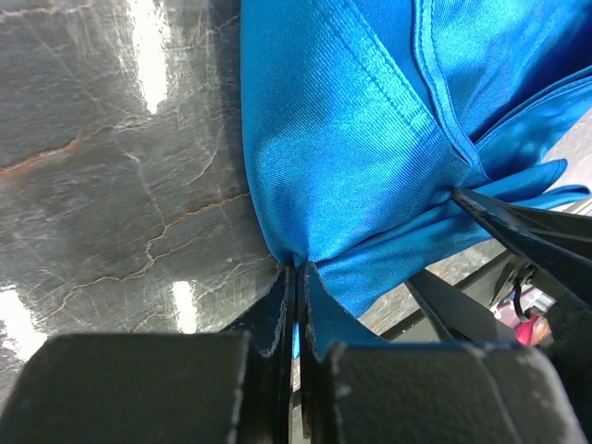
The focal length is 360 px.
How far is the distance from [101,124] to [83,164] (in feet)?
0.03

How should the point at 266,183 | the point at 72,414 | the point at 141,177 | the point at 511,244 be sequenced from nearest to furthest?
the point at 72,414 < the point at 141,177 < the point at 266,183 < the point at 511,244

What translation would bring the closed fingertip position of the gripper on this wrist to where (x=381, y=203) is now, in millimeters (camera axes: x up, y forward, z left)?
(27, 8, -36)

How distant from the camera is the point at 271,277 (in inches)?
5.87

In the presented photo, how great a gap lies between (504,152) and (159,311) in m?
0.20

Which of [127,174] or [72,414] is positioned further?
[127,174]

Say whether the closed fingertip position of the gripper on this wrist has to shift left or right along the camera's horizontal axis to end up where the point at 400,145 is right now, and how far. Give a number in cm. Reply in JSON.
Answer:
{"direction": "right", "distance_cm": 4.1}

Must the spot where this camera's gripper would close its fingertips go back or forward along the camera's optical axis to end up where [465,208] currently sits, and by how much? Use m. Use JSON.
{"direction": "forward", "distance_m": 0.029}

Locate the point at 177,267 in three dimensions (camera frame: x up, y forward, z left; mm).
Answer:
(-14, 115, 39)

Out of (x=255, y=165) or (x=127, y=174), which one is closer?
(x=127, y=174)

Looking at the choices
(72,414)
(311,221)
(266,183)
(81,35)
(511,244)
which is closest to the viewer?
(72,414)

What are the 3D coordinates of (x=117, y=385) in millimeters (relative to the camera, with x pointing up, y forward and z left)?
(-14, 31, 16)

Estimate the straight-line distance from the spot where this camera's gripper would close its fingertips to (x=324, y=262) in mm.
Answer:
14

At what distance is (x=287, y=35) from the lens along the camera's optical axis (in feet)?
0.31

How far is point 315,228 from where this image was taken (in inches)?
5.52

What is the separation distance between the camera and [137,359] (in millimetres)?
32

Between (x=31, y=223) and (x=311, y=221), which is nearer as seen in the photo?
(x=31, y=223)

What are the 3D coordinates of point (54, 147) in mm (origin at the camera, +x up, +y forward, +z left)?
(16, 76, 52)

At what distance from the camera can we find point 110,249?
0.10 metres

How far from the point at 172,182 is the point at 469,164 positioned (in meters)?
0.15

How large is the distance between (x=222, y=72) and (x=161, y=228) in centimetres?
4.6

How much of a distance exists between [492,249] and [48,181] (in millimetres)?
358

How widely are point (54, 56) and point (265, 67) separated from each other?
0.154 ft

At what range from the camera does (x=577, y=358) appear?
0.16m

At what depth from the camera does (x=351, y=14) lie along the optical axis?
0.332 ft

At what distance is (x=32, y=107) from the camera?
0.07m

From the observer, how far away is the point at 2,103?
6.7 cm
